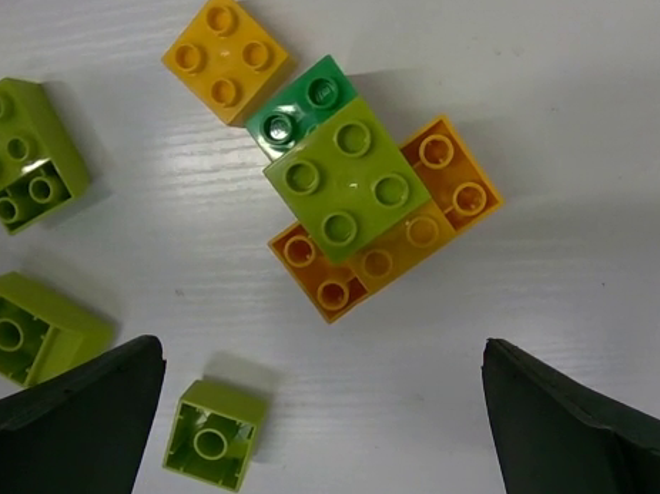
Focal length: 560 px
Prompt: Someone behind the camera is looking at the green brick @ column 10, row 140. Which way should they turn their head to see the lime brick @ column 347, row 182, right or left?
Response: right

Prompt: If the robot turned its wrist camera as little as possible so that the green brick @ column 10, row 140 ended up dead centre, would it turn left or right?
Response: left

